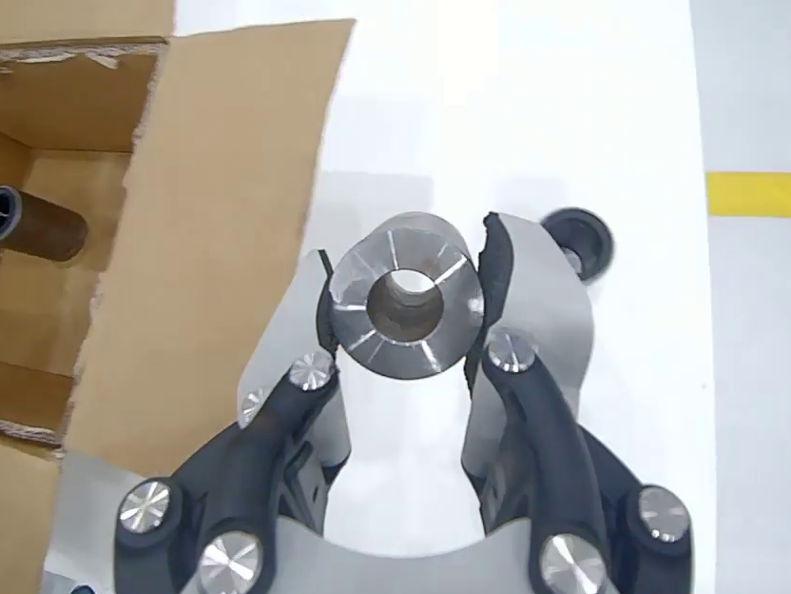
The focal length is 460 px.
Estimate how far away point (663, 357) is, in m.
0.322
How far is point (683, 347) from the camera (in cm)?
32.1
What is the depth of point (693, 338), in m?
0.321
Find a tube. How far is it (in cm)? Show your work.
Pixel: (33, 228)
Edges: (21, 253), (38, 197)
Size in the image = sqrt((38 - 21)**2 + (253 - 197)**2) = 59 px
True size ~ 5.0 cm
Depth = focal length * true size / size in the image = 460 * 5.0 / 59 = 39.0 cm
